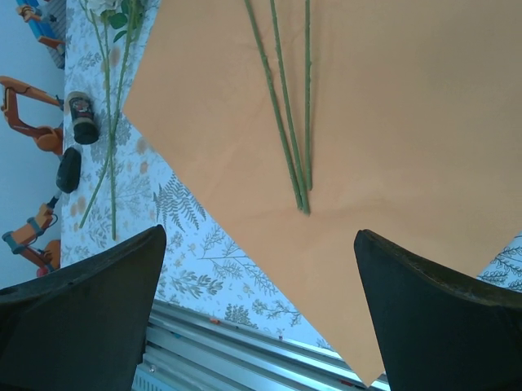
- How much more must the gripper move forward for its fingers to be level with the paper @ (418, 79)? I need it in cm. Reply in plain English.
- About 17.5 centimetres.
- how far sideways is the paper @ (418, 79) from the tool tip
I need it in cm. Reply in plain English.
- Roughly 13.7 centimetres to the right for the paper @ (418, 79).
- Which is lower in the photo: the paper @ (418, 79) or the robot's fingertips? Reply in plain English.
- The robot's fingertips are lower in the photo.
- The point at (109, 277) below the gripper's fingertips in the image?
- Yes.
